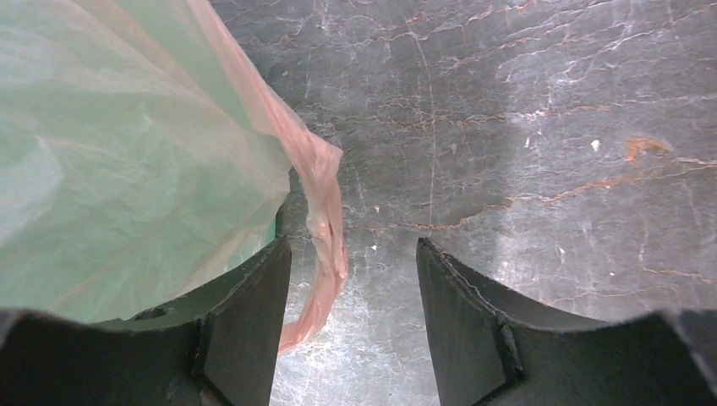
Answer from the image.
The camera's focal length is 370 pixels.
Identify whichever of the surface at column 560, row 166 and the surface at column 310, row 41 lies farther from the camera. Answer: The surface at column 310, row 41.
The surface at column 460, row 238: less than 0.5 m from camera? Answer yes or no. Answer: Yes.
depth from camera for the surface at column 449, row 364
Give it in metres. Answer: Approximately 0.099 m.
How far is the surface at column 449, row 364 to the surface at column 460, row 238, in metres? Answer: Approximately 0.121 m.
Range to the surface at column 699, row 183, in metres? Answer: Approximately 0.179 m.
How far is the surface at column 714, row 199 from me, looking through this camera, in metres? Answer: Approximately 0.178 m.
